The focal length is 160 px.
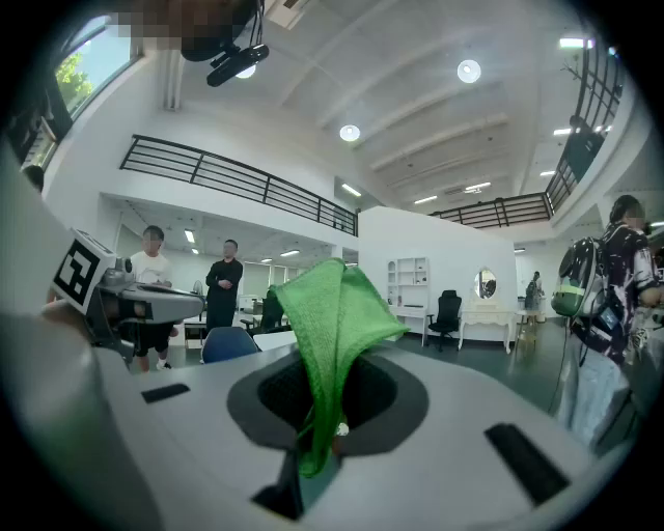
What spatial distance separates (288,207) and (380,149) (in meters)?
4.196

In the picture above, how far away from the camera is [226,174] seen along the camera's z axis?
8.543ft

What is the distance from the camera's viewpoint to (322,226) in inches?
154.14

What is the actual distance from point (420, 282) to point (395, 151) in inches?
191.13

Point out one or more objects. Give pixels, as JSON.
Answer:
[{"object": "cloth", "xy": [332, 312]}]

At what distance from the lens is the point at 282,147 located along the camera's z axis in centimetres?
349.5

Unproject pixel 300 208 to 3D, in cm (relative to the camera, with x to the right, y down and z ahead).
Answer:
(-75.5, -133.6, 364.4)

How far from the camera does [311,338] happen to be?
8.2 centimetres

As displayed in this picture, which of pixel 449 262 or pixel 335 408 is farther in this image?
pixel 449 262

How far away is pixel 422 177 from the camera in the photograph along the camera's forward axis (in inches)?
223.25

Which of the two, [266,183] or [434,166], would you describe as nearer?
[266,183]

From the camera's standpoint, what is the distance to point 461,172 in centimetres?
473.5

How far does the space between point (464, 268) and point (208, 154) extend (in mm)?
5617

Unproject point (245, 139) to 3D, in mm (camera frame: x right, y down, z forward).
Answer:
(-2046, -2963, 2858)

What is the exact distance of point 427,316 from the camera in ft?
9.181

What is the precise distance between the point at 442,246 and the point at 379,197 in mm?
3838

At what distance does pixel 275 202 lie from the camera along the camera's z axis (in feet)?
11.084

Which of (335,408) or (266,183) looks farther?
(266,183)
